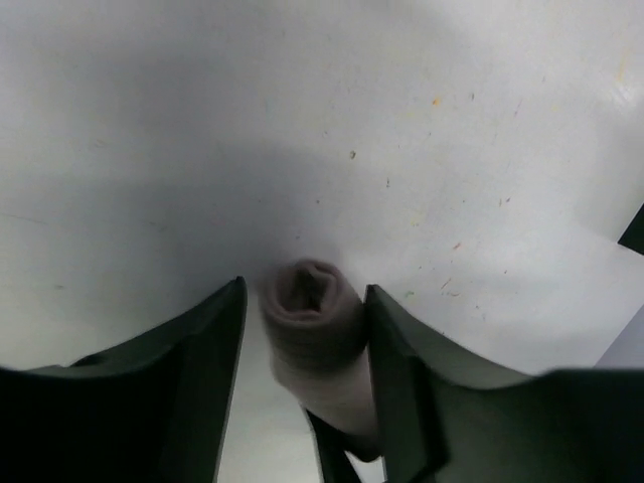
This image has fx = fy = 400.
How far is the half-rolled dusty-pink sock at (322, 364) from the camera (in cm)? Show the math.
Actual size ~ 7.1 cm
Edges: (302, 261), (335, 428)
Size in pixels = sqrt((335 - 302)**2 + (428 - 261)**2) = 170 px
Distance from the camera = focal length * actual size / size in pixels = 400 * 7.1 / 170 = 16.7 cm
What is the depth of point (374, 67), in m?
0.142
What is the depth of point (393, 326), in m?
0.100
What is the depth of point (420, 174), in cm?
18.2
